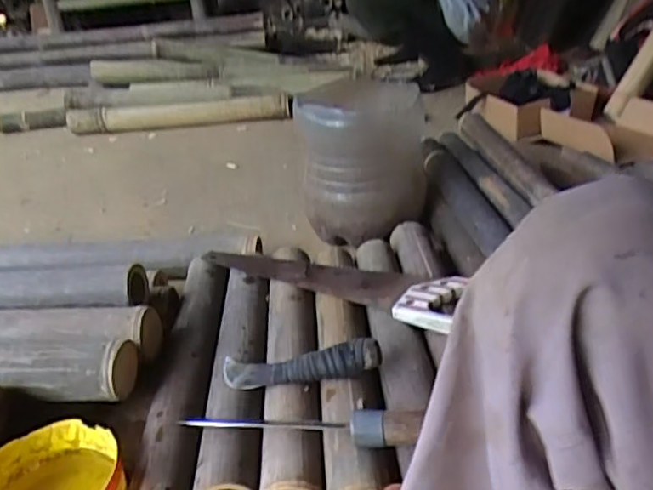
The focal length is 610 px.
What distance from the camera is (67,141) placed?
6.326 ft

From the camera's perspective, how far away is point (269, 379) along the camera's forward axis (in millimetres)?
762

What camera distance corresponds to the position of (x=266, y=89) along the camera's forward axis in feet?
6.281

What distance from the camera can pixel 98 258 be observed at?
44.81 inches

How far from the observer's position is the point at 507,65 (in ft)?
5.286

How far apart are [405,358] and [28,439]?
0.442 m

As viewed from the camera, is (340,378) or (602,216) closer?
(602,216)

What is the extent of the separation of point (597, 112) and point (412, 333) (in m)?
0.854

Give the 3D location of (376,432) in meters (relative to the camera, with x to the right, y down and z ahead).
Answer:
(0.053, 0.199, 0.645)

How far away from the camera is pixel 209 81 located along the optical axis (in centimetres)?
212.0

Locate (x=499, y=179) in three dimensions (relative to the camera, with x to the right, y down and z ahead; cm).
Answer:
(30.4, -11.4, 105.6)

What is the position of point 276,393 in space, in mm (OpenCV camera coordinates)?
(-60, 180, 745)

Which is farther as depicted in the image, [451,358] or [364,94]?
[364,94]

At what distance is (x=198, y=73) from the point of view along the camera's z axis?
7.264 ft

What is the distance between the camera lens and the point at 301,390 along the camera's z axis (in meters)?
0.741

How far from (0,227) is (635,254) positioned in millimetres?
1417

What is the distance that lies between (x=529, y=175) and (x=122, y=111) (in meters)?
1.421

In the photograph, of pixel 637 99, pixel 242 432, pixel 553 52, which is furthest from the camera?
pixel 553 52

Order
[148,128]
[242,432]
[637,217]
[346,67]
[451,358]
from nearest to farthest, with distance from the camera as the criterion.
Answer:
[637,217] < [451,358] < [242,432] < [148,128] < [346,67]

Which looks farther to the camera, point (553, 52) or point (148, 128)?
point (148, 128)

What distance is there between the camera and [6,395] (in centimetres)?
75.3

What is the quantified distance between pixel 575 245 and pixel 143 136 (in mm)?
1805

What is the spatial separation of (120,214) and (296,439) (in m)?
0.935
